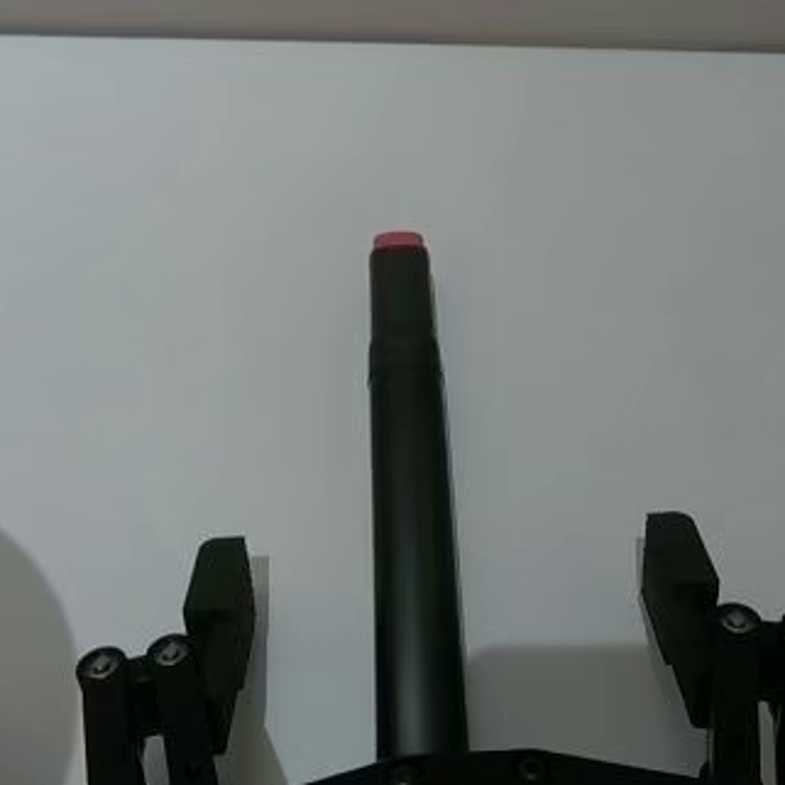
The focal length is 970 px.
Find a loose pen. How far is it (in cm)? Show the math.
Location: (409, 468)
Edge pixels: (373, 497), (451, 493)
Size in pixels = sqrt((451 - 373)**2 + (497 - 493)**2) = 78 px
Actual size ~ 1.5 cm
Depth = focal length * actual size / size in pixels = 970 * 1.5 / 78 = 18.7 cm
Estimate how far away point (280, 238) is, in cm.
23.6
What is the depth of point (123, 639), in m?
0.183
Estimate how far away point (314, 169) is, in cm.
24.9
